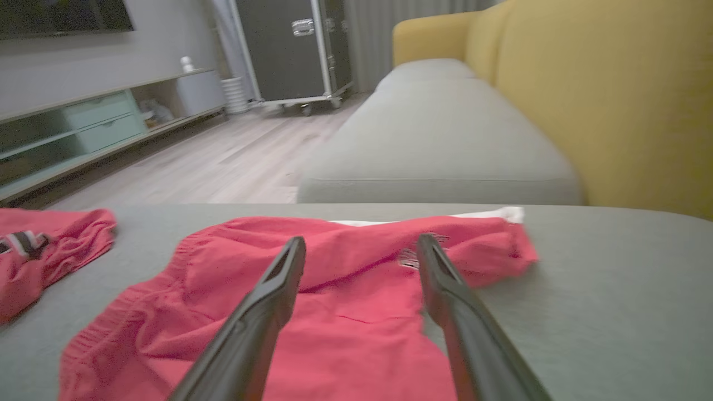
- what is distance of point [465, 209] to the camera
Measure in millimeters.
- about 380 mm
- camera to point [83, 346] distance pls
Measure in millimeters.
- about 167 mm
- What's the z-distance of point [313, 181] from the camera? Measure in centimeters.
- about 58.0 cm
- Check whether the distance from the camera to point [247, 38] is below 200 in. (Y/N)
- Y
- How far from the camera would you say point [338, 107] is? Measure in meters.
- about 2.693 m
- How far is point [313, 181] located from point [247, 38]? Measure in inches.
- about 93.1 in
